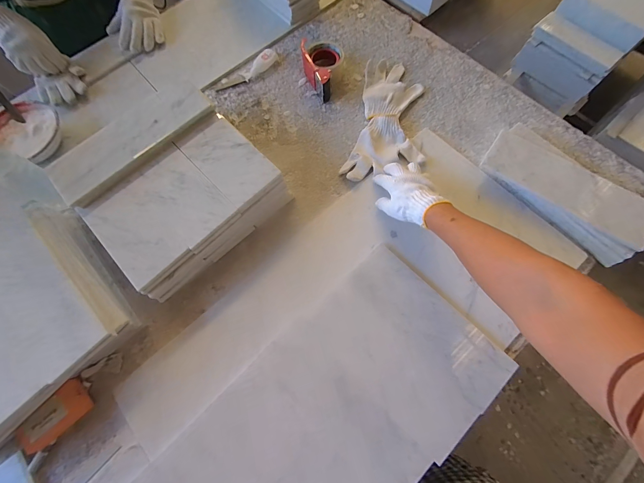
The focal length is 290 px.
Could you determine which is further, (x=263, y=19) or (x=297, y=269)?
(x=263, y=19)

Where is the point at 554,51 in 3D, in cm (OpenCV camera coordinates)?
(89.2, -72.9, 110.7)

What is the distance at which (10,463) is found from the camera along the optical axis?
1.655ft

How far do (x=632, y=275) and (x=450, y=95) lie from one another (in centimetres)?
142.6

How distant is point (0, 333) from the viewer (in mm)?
430

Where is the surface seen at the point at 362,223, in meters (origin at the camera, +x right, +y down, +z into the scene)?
(0.080, -0.035, 0.562)

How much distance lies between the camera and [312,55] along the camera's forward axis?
678 millimetres

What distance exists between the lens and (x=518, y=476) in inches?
43.70

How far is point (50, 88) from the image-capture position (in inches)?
25.93

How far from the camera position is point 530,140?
584 millimetres

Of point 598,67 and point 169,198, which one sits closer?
point 169,198

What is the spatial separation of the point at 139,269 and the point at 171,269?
0.047m

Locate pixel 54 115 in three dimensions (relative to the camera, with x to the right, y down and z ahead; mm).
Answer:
(-563, -265, 606)

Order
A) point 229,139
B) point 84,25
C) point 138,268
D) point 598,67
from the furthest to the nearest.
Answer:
point 598,67 → point 84,25 → point 229,139 → point 138,268

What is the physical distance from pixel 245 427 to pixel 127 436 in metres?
0.202

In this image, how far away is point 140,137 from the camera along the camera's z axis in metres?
0.510

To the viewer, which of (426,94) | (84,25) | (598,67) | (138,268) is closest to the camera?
(138,268)

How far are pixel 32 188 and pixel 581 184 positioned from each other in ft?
3.400

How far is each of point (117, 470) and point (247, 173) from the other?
525mm

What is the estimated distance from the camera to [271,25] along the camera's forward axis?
29.86 inches

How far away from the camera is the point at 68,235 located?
1.743 ft

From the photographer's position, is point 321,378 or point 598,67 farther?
point 598,67

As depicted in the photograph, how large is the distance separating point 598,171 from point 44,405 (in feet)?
3.636
